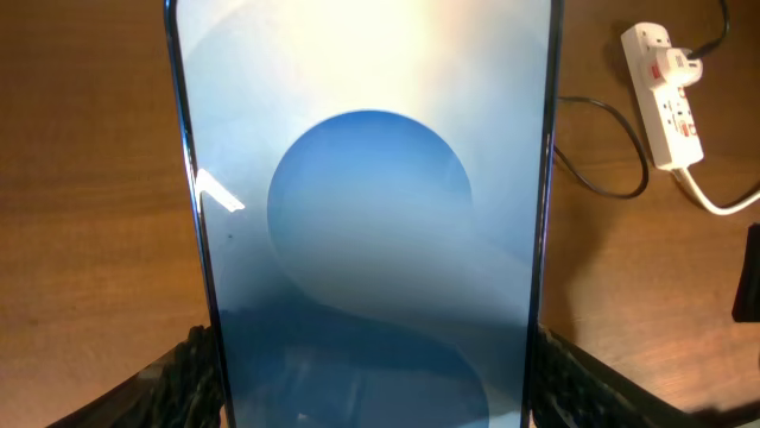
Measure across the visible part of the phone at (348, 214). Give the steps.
Real size ≈ 8.1 cm
Edges: (195, 214), (545, 214)
Size in pixels = 545 - 195 = 350 px
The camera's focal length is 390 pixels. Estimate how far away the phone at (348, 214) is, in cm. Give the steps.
Distance from the camera = focal length * real size / size in pixels = 390 * 8.1 / 350 = 9.0 cm
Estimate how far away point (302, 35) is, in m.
0.081
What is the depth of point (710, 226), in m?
0.518
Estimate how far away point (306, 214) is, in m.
0.089
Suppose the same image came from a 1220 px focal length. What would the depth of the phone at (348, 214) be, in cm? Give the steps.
Distance from the camera = focal length * real size / size in pixels = 1220 * 8.1 / 350 = 28.2 cm
